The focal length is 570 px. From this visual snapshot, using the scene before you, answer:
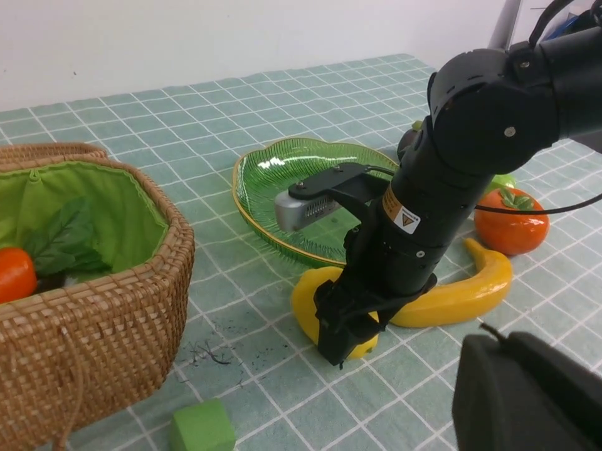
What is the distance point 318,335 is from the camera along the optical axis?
0.482 metres

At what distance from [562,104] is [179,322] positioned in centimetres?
29.2

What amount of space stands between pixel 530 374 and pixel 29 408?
1.126 ft

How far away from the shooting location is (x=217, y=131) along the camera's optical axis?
0.834 metres

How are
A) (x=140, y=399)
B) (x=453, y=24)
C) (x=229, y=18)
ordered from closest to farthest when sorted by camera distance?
1. (x=140, y=399)
2. (x=229, y=18)
3. (x=453, y=24)

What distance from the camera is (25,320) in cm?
32.3

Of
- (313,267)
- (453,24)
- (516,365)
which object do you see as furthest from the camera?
(453,24)

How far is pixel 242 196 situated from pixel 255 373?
23.4 centimetres

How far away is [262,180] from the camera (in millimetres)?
694

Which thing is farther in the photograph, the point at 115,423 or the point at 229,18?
the point at 229,18

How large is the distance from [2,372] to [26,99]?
53.8cm

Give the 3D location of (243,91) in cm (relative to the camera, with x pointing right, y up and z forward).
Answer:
(-9.8, 22.9, 96.9)

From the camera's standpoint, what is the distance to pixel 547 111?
32.9 cm

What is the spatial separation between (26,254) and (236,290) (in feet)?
0.680

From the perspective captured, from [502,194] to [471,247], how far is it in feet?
0.227

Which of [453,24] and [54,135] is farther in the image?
[453,24]

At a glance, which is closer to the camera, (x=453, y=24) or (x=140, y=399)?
(x=140, y=399)

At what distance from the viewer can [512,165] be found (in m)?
0.348

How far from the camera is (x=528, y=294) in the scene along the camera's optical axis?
24.91 inches

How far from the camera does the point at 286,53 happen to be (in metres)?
1.023

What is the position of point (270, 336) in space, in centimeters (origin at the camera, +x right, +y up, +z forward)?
(-2.8, -10.2, 52.0)

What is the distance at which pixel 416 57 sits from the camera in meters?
1.292

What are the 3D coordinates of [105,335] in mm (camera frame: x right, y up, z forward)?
(-125, -70, 357)
